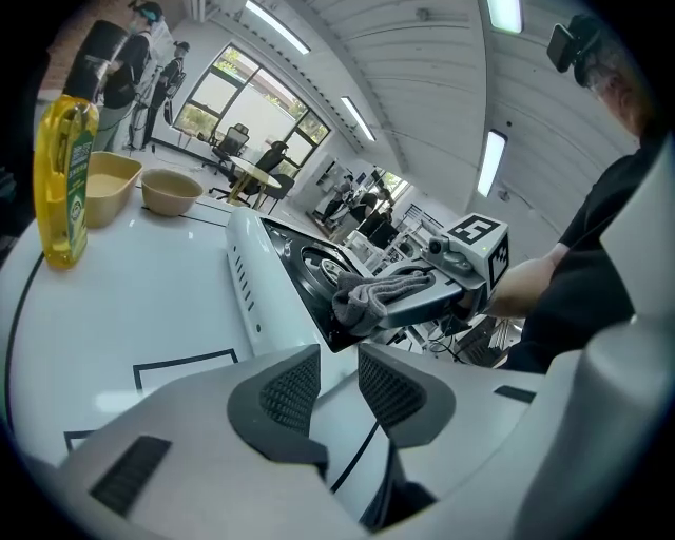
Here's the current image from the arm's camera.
Question: What's farther from the viewpoint: the spot at 329,181 or the spot at 220,228?
Answer: The spot at 329,181

Question: I need to know: is the spot at 256,191 over 1 m from the camera?
Answer: Yes

Question: I want to know how far the spot at 343,300 is from the camera.
Answer: Roughly 0.17 m

Question: Is the spot at 425,290 nearer the camera than the spot at 469,182, or is it the reverse?
Answer: The spot at 425,290

Question: Using depth, how far is the spot at 309,141 from the spot at 343,300?
Answer: Roughly 5.53 m

